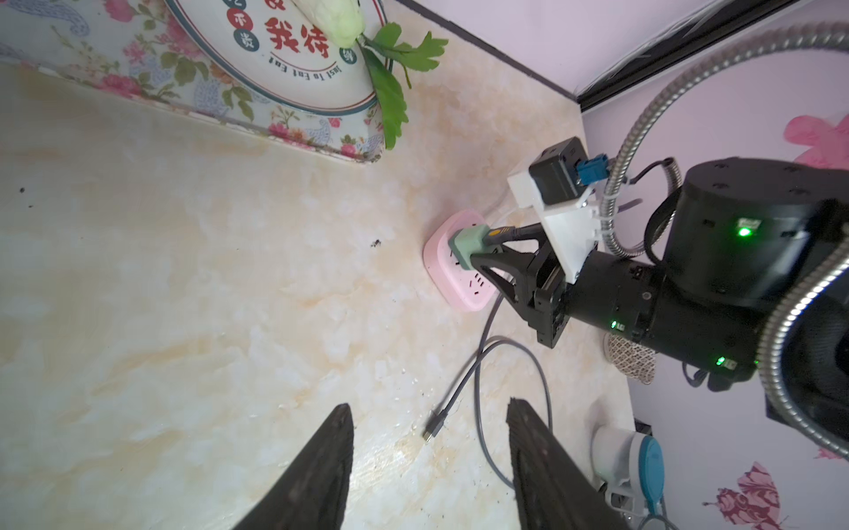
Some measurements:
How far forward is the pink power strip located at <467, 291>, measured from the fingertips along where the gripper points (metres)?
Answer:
Around 0.218 metres to go.
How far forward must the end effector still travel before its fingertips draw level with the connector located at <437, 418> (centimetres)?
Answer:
The connector located at <437, 418> is 14.6 centimetres ahead.
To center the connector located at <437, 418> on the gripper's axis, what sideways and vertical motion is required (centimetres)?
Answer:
The gripper should go 1.1 centimetres to the right and 20.2 centimetres down.
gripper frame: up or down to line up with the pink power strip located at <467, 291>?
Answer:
Move the gripper down.
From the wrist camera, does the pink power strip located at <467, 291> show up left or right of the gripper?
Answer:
Right, I think.
